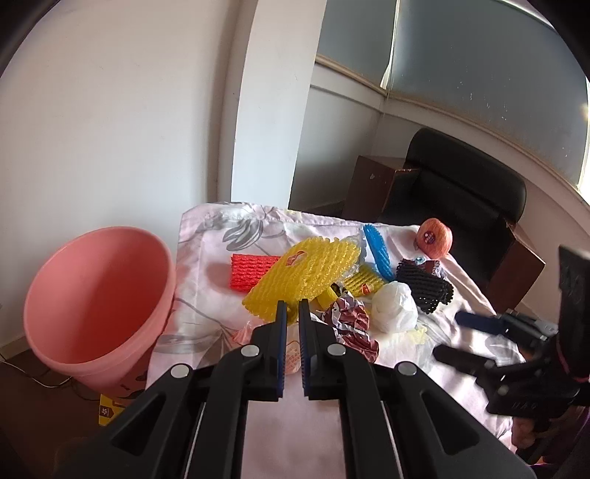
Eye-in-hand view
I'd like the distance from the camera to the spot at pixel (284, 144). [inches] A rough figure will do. around 29 in
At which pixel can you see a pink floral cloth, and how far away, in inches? (206, 258), 11 in
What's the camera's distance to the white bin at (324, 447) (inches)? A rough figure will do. This image doesn't seem to have a white bin in it.
